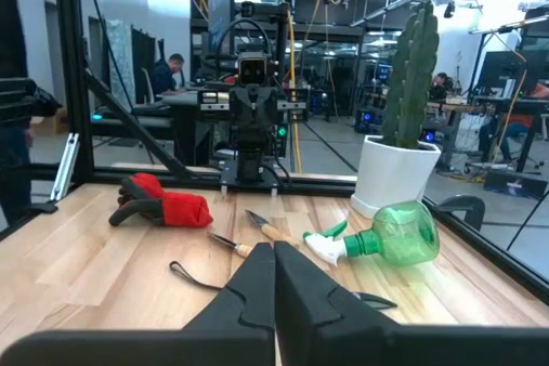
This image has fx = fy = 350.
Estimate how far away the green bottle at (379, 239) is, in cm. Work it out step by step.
True span: about 16.1 cm
Opposite edges: (318, 254), (436, 226)
Apparent span = sqrt((436 - 318)^2 + (254 - 226)^2) = 121 px
Distance = focal length * true span / apparent span = 350 * 16.1 / 121 = 46.6 cm
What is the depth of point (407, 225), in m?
0.465
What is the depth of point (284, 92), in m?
0.587
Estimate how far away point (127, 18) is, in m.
5.548
